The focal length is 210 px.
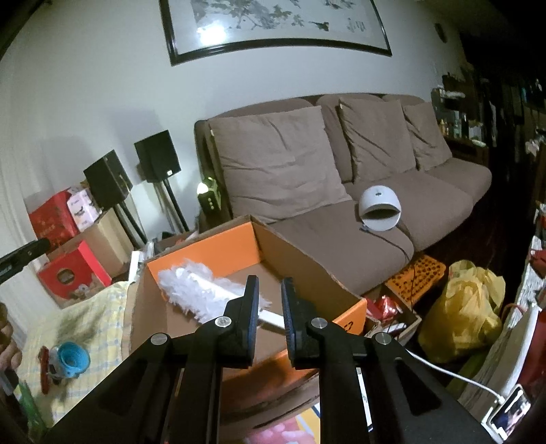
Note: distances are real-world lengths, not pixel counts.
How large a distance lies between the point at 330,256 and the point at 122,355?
60.1cm

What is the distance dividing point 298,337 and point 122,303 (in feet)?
1.453

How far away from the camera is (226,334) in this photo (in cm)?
7.3

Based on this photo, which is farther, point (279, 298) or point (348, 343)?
point (279, 298)

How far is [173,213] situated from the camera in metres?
1.142

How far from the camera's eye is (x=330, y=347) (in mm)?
63

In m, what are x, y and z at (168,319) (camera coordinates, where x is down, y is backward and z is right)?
(0.170, -0.326, -0.181)

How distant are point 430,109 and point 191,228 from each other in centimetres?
196.4

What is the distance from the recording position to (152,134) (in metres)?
0.925

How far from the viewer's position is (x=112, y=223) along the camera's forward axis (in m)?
0.795

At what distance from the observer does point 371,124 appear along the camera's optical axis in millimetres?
959

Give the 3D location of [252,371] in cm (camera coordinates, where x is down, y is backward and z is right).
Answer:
(11.0, -13.2, -1.1)

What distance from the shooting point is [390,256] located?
1.948 feet

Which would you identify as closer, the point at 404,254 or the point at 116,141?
the point at 404,254

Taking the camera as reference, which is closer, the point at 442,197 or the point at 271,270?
the point at 271,270

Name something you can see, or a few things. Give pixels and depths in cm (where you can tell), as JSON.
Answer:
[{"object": "box", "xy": [149, 307], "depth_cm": 27.9}, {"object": "white duster", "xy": [194, 290], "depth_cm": 28.8}, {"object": "brown sofa", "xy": [342, 191], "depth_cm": 92.3}, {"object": "yellow bag", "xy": [467, 307]}]

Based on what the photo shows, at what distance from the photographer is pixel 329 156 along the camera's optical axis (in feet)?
3.055
